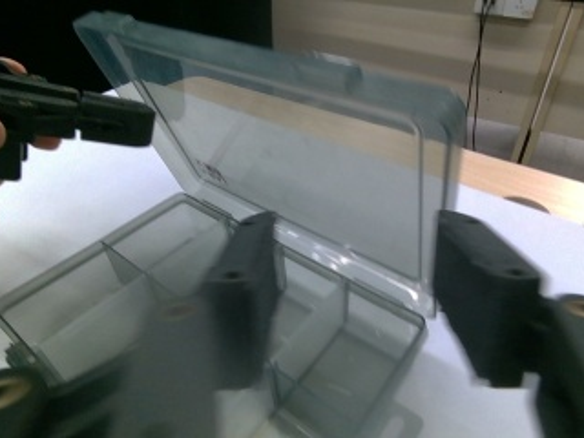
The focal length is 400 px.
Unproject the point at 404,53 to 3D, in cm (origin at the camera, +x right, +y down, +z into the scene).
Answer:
(40.8, -59.9, 140.8)

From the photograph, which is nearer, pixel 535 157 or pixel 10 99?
pixel 10 99

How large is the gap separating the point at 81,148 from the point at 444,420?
17.12 inches

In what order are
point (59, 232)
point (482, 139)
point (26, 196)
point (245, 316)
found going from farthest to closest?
point (482, 139)
point (26, 196)
point (59, 232)
point (245, 316)

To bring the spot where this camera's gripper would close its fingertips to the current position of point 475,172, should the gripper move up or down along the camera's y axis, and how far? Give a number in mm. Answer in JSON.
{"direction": "up", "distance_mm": 56}

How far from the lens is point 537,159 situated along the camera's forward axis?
1530 mm

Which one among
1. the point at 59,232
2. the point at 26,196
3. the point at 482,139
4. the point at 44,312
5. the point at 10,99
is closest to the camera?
the point at 10,99

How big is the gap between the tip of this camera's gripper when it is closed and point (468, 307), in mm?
38

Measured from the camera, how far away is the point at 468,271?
79 mm

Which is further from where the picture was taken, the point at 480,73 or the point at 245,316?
the point at 480,73

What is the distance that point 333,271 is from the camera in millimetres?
227

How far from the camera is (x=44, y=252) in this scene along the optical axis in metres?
0.319

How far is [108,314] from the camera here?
223 millimetres

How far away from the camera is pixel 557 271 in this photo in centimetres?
26.5

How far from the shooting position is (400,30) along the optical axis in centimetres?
136.9

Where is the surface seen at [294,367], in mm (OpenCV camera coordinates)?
(2, 77, 205)

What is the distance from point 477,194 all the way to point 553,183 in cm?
11.0

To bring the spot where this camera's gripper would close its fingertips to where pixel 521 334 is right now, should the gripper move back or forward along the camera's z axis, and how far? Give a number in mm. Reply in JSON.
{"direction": "back", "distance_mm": 40}

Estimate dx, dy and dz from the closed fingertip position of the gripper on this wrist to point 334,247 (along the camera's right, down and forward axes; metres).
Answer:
(0.009, 0.011, 0.128)

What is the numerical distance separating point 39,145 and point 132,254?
0.084 metres

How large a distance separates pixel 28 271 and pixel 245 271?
29.0cm

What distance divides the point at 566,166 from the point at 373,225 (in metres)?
1.677

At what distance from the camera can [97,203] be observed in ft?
1.194

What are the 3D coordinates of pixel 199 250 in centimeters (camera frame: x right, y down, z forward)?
(-5.9, 2.1, 26.0)

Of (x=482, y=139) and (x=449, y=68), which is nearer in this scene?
(x=449, y=68)

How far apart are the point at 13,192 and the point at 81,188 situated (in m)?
0.062

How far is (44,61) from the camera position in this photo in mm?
892
